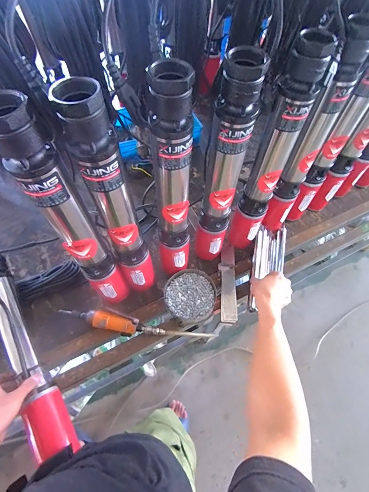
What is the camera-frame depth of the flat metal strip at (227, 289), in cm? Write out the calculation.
Edges: (226, 243), (229, 325)
Physical span across the view ≈ 23.0 cm
Span in the image = sqrt((229 - 226)^2 + (325 - 243)^2) = 82 px
Focal length ≈ 250 px
Distance = focal length * physical span / span in the image = 250 * 23.0 / 82 = 70.1 cm
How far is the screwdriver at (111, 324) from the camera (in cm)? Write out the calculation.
Edges: (63, 309), (161, 335)
Physical span across the view ≈ 26.0 cm
Span in the image = sqrt((161 - 63)^2 + (335 - 309)^2) = 101 px
Distance = focal length * physical span / span in the image = 250 * 26.0 / 101 = 64.4 cm
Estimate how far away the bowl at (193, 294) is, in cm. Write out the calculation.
Edges: (189, 268), (189, 325)
Physical span across the view ≈ 15.3 cm
Span in the image = 325 - 268 = 57 px
Distance = focal length * physical span / span in the image = 250 * 15.3 / 57 = 67.1 cm
